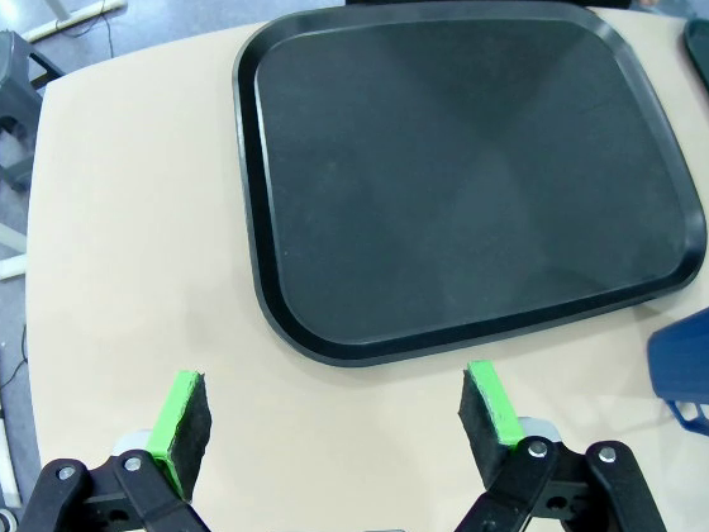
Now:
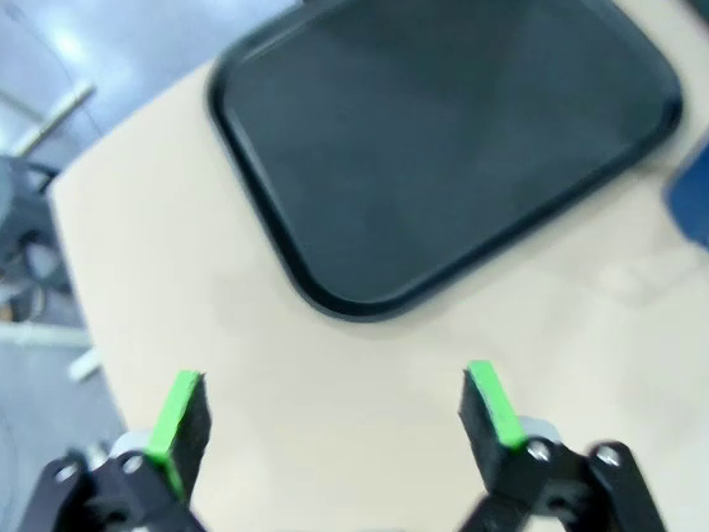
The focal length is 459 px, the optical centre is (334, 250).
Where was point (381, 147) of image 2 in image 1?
[400, 187]
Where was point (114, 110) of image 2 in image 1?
[135, 34]
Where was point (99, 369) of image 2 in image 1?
[22, 276]
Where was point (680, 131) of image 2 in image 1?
[691, 289]
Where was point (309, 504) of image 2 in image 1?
hidden
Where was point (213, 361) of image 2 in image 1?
[141, 339]
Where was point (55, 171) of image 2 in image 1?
[56, 71]
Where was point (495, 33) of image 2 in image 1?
[554, 120]
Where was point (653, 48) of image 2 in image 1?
[695, 197]
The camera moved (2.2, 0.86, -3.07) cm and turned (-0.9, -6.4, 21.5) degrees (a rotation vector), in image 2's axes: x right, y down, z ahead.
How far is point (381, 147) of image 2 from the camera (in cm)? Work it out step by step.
Match in image 1: (400, 187)
Lens distortion: small
With the camera's turn undone = (400, 187) rotated by (0.9, 6.4, -21.5) degrees = (422, 149)
Shift in x = 422 − 381 = 41 px
Pixels from centre = 422 − 334 = 88 px
Depth = (focal length × move right − pixels from centre × move ahead) ÷ shift = (459 × 2.2 − 88 × (-3.07)) ÷ 41 = (1009.8 − (-270.16)) ÷ 41 = 1279.96 ÷ 41 = 31.2 cm
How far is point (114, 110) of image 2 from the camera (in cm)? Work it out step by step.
Match in image 1: (135, 34)
Lens distortion: too large to triangulate
Estimated depth ≈ 146.7 cm
